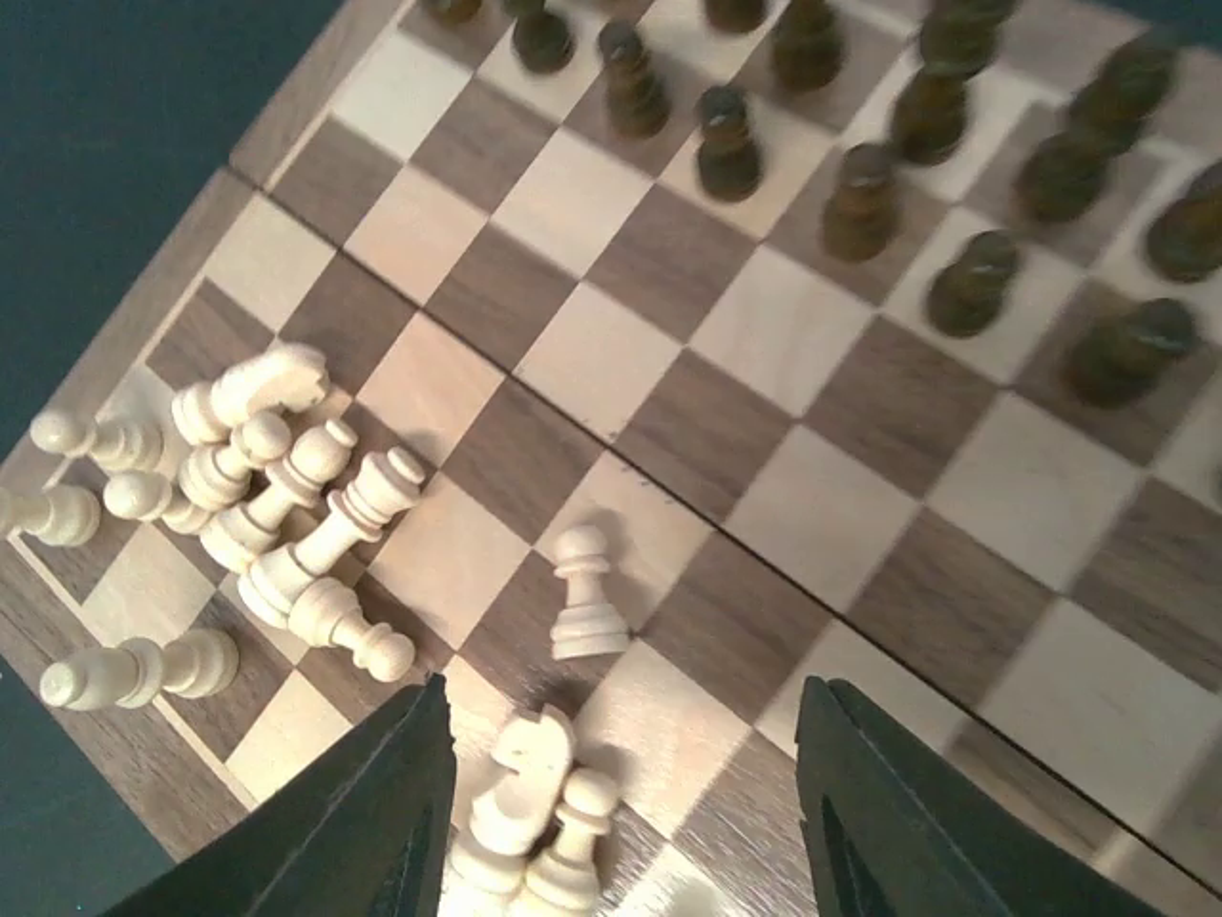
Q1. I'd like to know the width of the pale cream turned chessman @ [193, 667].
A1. Roughly 0.6 inches

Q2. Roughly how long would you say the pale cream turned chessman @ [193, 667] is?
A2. Roughly 1.6 inches

